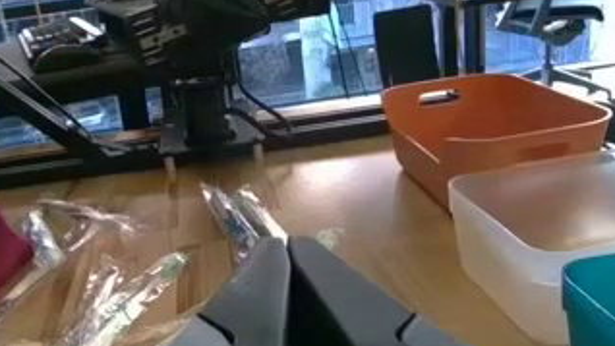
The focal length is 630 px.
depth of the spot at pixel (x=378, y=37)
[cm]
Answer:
Roughly 340.4 cm
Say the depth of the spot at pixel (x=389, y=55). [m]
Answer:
Roughly 3.432 m
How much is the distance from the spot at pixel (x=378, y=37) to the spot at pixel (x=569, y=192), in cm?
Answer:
Roughly 301.2 cm
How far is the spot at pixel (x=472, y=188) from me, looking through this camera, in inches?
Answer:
Roughly 18.5 in
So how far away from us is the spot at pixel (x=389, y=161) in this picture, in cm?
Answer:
Roughly 69.6 cm
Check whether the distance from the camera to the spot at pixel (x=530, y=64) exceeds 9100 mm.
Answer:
No
